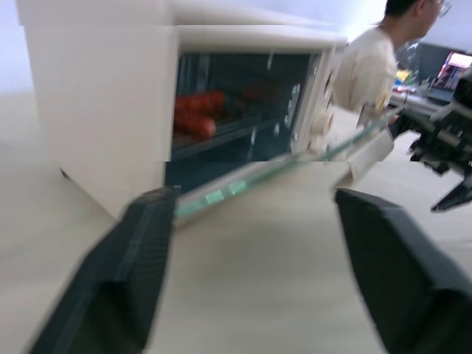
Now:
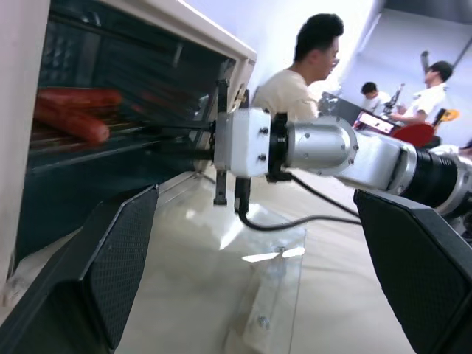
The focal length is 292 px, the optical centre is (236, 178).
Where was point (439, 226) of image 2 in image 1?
on the gripper
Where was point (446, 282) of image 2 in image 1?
on the gripper
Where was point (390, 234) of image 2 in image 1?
on the gripper
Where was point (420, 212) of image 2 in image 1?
on the gripper
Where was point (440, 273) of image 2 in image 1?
on the gripper
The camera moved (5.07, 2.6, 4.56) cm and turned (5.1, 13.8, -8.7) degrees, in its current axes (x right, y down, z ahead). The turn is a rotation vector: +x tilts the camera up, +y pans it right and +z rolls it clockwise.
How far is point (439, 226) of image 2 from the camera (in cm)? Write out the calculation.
Same point in image 1: it moves with the camera, so can't triangulate
Depth: about 7.0 cm
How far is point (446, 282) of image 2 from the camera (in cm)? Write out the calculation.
Same point in image 1: it moves with the camera, so can't triangulate
Depth: about 6.1 cm
